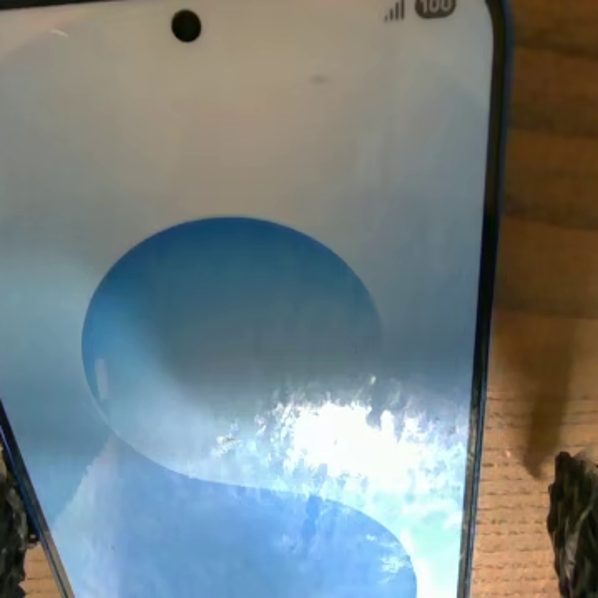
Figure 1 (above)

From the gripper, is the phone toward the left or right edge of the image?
left
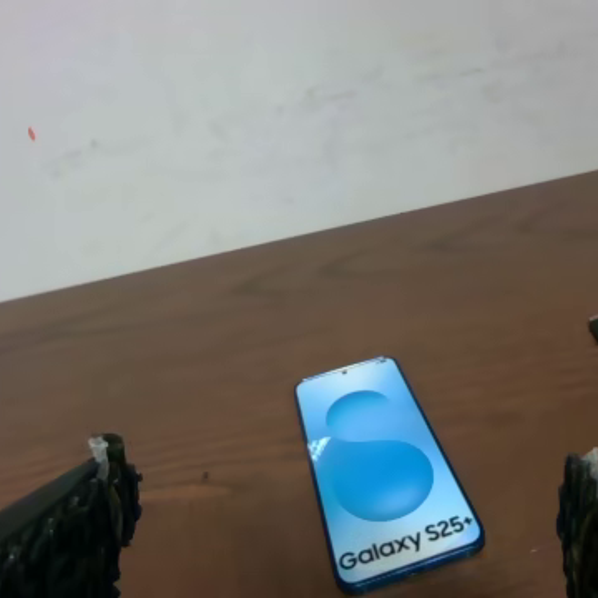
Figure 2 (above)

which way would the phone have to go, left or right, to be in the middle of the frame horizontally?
left
